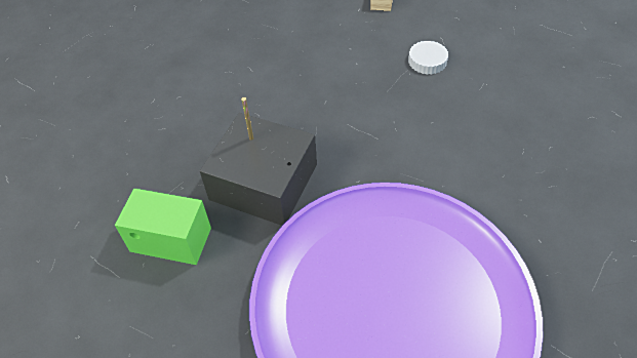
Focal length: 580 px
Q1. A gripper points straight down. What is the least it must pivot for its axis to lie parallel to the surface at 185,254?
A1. approximately 0°

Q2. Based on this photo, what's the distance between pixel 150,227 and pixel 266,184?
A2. approximately 4.4 inches

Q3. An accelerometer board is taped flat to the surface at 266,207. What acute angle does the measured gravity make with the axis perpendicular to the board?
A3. approximately 90°

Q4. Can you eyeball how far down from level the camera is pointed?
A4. approximately 54°

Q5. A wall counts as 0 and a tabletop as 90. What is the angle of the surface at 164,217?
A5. approximately 90°

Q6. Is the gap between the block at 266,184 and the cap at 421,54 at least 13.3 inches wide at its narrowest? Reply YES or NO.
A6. NO

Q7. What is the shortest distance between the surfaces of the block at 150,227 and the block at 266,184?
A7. approximately 1.1 inches

